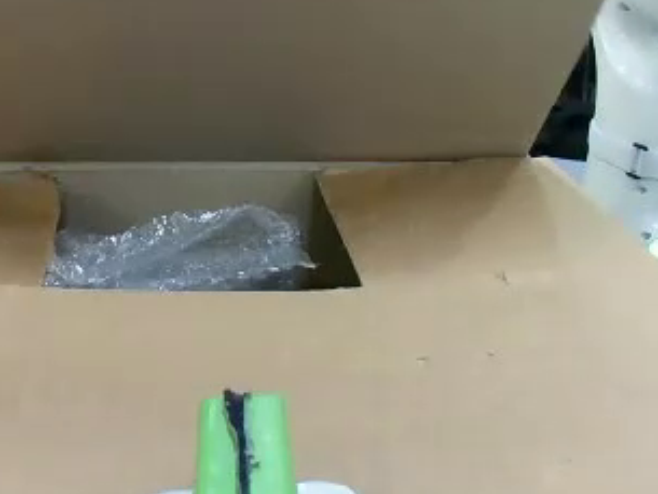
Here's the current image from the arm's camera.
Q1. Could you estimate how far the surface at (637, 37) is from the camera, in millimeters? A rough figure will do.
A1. 686

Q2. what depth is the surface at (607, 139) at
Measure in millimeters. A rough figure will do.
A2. 733

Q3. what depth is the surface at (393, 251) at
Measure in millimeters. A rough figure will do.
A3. 281

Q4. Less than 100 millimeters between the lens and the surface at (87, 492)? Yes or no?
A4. No.

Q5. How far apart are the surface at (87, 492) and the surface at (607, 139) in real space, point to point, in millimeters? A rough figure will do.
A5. 688

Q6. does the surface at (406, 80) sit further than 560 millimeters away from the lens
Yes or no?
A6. No.

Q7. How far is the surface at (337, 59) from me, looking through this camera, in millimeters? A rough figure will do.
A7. 309

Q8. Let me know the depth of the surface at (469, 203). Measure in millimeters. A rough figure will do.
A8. 326

